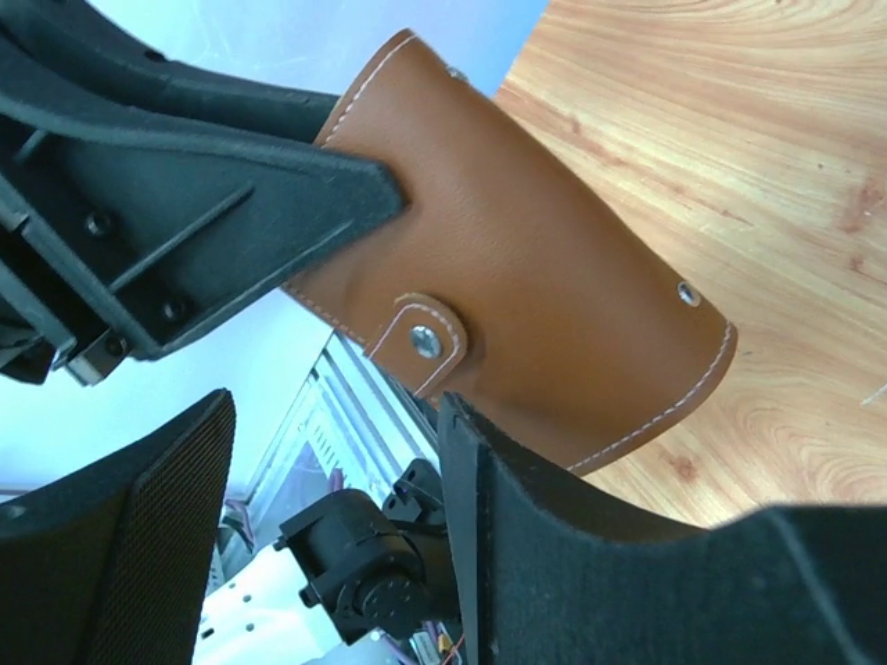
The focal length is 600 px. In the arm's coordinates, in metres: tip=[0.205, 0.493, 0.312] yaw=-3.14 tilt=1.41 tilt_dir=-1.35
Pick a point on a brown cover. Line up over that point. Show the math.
Brown cover: at (588, 345)
Where the gripper would land: (785, 509)
Gap right in the picture ≈ 0.051 m (measured in the arm's xy plane; from this camera angle, the point appears left of the landing spot)
Gap up in the picture ≈ 0.008 m
Picture right, in the arm's axes = (cos(yaw), sin(yaw)) = (cos(-3.14), sin(-3.14)) = (-1.000, -0.002)
Picture up, in the arm's axes = (-sin(yaw), cos(yaw)) = (0.002, -1.000)
Move = gap right × picture right + gap up × picture up = 0.051 × (-1.000, -0.002) + 0.008 × (0.002, -1.000) = (-0.051, -0.008) m
New position = tip + move = (0.205, 0.493) + (-0.051, -0.008) = (0.154, 0.485) m
Distance to move = √((-0.051)² + (-0.008)²) = 0.052 m
Lined up before the move (within 0.02 m)? 0.052 ≥ 0.02, so no
